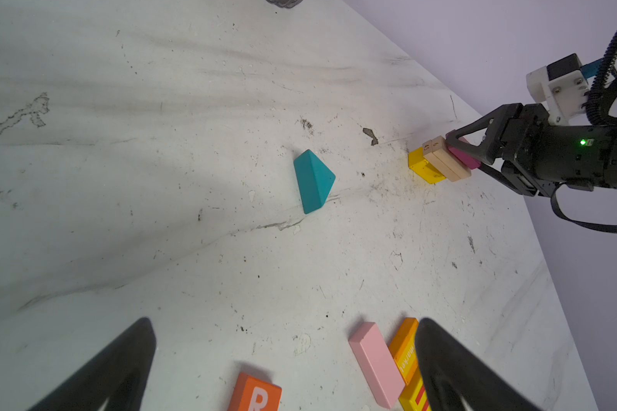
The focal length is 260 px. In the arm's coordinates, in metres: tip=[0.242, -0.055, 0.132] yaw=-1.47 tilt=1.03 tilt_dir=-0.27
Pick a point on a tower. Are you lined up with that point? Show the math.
Tower: at (435, 162)
Spot straight below the gripper: (198, 331)
Offset right in the picture ≈ 0.312 m
Offset up in the picture ≈ 0.207 m
Picture right, in the arm's axes = (cos(yaw), sin(yaw)) = (cos(-1.47), sin(-1.47)) = (0.101, -0.995)
Picture up, in the arm's axes = (-sin(yaw), cos(yaw)) = (0.995, 0.101)
Move = offset right × picture right + offset up × picture up = 0.312 × (0.101, -0.995) + 0.207 × (0.995, 0.101) = (0.237, -0.290) m
Goal = tip + move = (0.242, -0.055) + (0.237, -0.290) = (0.479, -0.345) m
Distance to move = √(0.237² + (-0.290)²) = 0.375 m
Lined up (within 0.02 m)? 0.375 ≥ 0.02, so no
